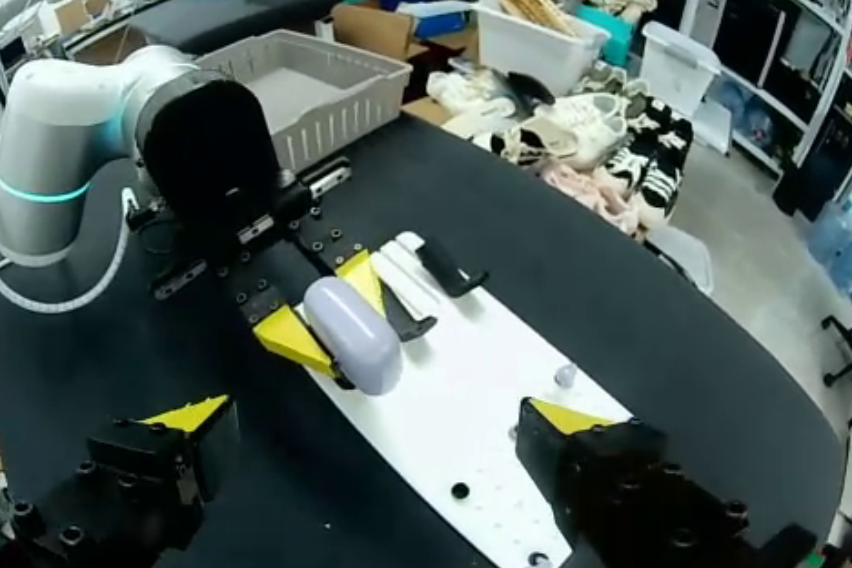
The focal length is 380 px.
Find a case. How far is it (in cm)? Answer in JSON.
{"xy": [355, 334], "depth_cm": 14.4}
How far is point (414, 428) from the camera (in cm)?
26.0
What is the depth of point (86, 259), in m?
0.383
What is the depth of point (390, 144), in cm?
48.7
